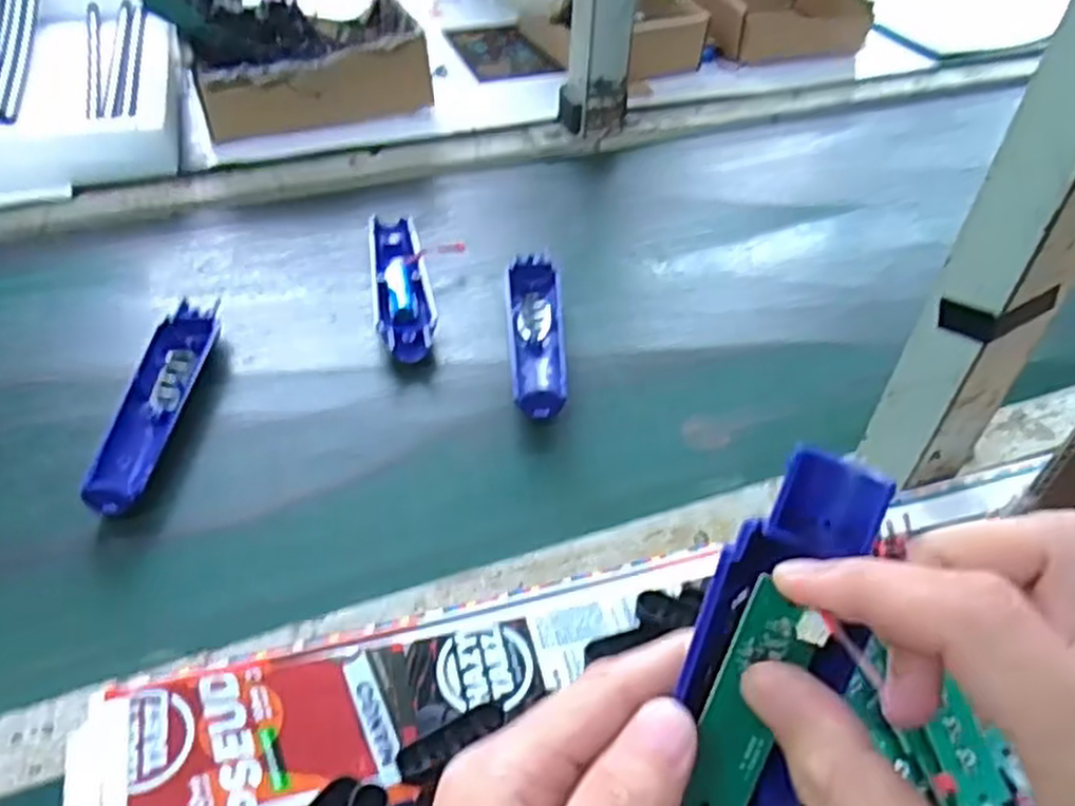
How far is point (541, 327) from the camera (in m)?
0.55
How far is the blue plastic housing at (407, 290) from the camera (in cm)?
59.3
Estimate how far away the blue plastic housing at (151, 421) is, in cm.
49.8
